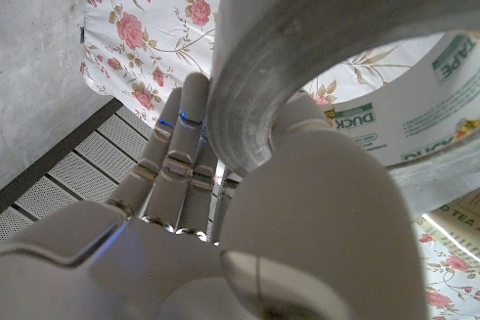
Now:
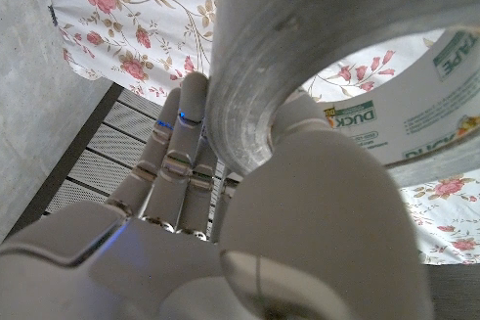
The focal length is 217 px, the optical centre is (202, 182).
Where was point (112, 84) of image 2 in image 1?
[113, 99]
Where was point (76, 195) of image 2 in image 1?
[50, 192]
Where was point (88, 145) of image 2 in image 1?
[76, 148]
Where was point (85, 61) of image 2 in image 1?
[99, 78]
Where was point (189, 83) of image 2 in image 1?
on the gripper
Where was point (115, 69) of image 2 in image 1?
[126, 93]
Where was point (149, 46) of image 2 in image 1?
[161, 85]
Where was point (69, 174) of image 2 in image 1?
[49, 171]
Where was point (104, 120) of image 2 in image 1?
[97, 129]
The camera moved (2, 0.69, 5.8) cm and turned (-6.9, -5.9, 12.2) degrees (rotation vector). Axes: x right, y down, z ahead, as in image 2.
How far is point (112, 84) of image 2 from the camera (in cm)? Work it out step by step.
Match in image 1: (113, 99)
Lens distortion: small, but non-square pixels can throw off triangulation
Estimated depth ≈ 149.4 cm
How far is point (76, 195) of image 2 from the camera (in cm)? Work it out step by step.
Match in image 1: (50, 192)
Lens distortion: small
With the camera's turn undone = (50, 192) rotated by (6.9, 5.9, -12.2) degrees = (84, 194)
Disparity in x = 84 - 76 = 8 px, too small to triangulate
Estimated depth ≈ 116.7 cm
